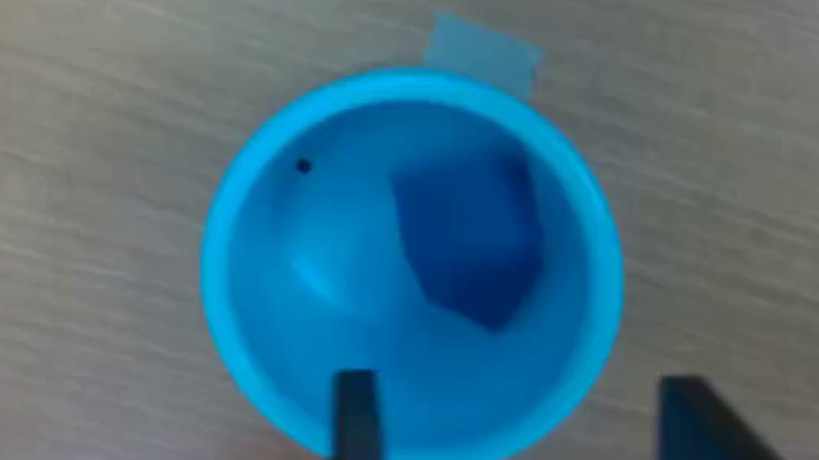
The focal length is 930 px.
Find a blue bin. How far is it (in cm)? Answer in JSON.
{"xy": [302, 342], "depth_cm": 26.2}
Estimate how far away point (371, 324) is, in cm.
29.3
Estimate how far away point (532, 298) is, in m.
0.264
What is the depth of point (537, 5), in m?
0.281
